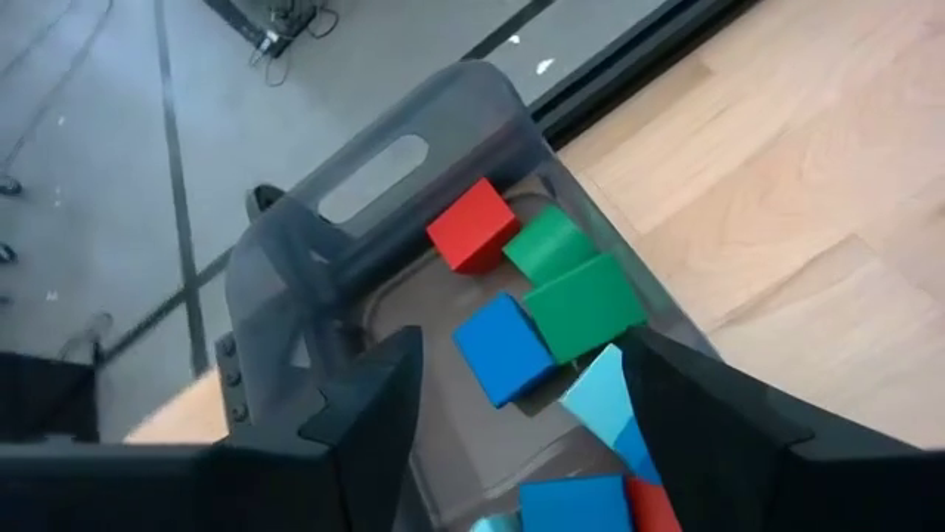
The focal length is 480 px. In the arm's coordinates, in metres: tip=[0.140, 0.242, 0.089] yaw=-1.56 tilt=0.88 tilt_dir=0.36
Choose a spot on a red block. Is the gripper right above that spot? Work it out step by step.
Red block: at (474, 223)
Going straight down, the gripper lands at: (582, 406)
Gap right in the picture ≈ -0.042 m
Gap up in the picture ≈ 0.087 m
Picture right, in the arm's axes = (cos(yaw), sin(yaw)) = (cos(-1.56), sin(-1.56)) = (0.011, -1.000)
Picture up, in the arm's axes = (-sin(yaw), cos(yaw)) = (1.000, 0.011)
Move = gap right * picture right + gap up * picture up = -0.042 * (0.011, -1.000) + 0.087 * (1.000, 0.011) = (0.087, 0.043) m
New position = tip + move = (0.140, 0.242) + (0.087, 0.043) = (0.227, 0.285) m
Length of the move = sqrt(0.087^2 + 0.043^2) = 0.097 m
Lined up (within 0.02 m)? 0.097 >= 0.02, so no
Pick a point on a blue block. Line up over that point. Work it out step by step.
Blue block: at (505, 348)
Going straight down, the gripper lands at: (582, 406)
Gap right in the picture ≈ -0.029 m
Gap up in the picture ≈ 0.026 m
Picture right, in the arm's axes = (cos(yaw), sin(yaw)) = (cos(-1.56), sin(-1.56)) = (0.011, -1.000)
Picture up, in the arm's axes = (-sin(yaw), cos(yaw)) = (1.000, 0.011)
Move = gap right * picture right + gap up * picture up = -0.029 * (0.011, -1.000) + 0.026 * (1.000, 0.011) = (0.026, 0.029) m
New position = tip + move = (0.140, 0.242) + (0.026, 0.029) = (0.166, 0.271) m
Length of the move = sqrt(0.026^2 + 0.029^2) = 0.039 m
Already lined up (within 0.02 m)? 0.039 >= 0.02, so no
